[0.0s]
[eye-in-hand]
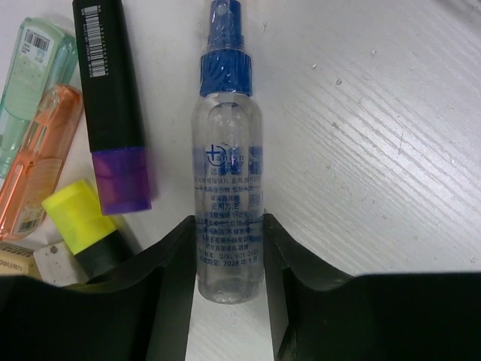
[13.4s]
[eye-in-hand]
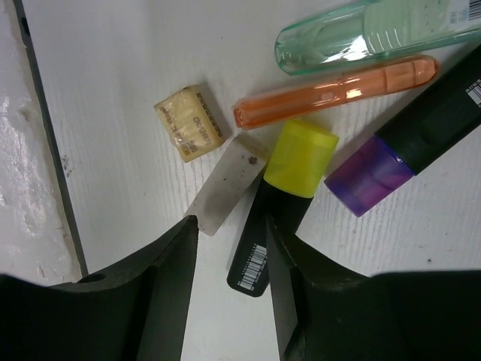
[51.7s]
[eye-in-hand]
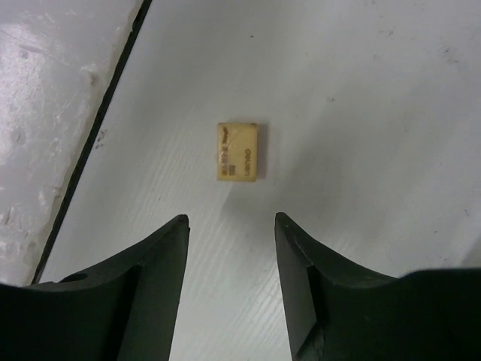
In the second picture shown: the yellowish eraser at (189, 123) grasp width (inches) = 0.9
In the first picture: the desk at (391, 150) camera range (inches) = 5.4
